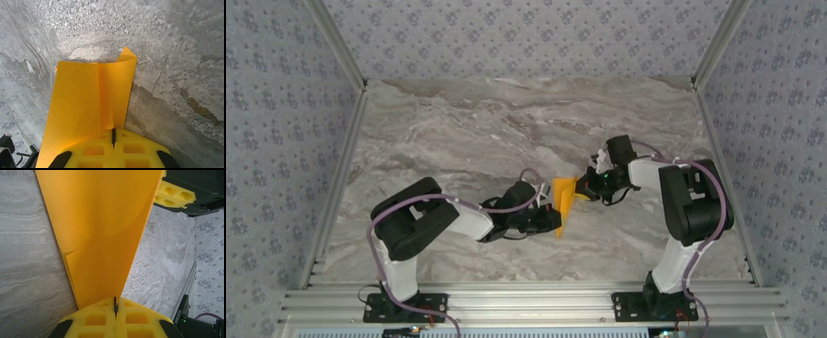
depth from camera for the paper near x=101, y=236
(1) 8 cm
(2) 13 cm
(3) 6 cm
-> 1
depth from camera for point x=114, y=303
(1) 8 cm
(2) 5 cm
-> 1
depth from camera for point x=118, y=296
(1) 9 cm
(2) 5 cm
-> 1
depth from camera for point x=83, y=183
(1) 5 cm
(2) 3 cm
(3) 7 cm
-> 3
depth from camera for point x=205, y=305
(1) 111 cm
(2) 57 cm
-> 2
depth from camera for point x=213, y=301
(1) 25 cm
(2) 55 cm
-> 2
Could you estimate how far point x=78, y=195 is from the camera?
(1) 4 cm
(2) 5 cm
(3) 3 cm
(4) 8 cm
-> 4
